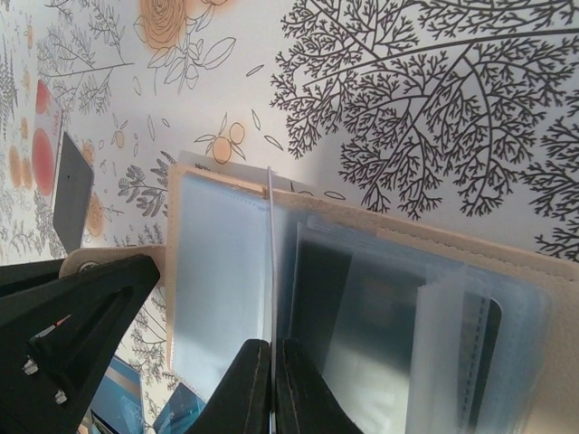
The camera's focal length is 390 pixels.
1. What's the distance from my viewpoint to the surface at (x=103, y=124) (centimeters)?
22.2
2. Report the depth value at the surface at (x=240, y=248). Give it in centimeters.
14.3
3. Estimate how far the surface at (x=232, y=326) lies from the surface at (x=332, y=315) in the physical scene. Give it in centimeters.
5.1
4. depth of the surface at (x=557, y=136)
Give it in centimeters.
8.2
5. Give me the depth of the surface at (x=140, y=106). Give it in centimeters.
19.1
6. So how far is the surface at (x=405, y=417) from the surface at (x=140, y=106) (centimeters)?
17.5
